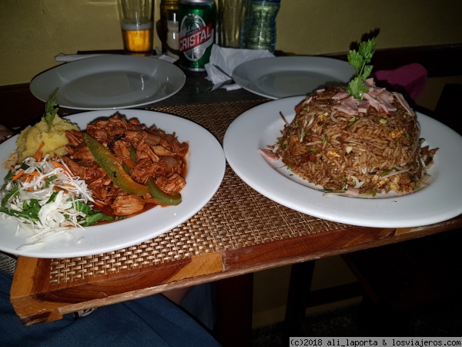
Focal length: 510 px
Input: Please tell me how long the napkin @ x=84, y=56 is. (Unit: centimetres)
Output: 20.0
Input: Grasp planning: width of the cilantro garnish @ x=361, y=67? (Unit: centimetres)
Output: 2.9
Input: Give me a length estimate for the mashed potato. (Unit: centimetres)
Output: 7.4
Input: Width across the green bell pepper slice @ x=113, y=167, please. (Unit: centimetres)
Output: 1.8
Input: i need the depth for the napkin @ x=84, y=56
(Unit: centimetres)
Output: 86.4
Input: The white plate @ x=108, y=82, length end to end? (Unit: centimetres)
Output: 24.1
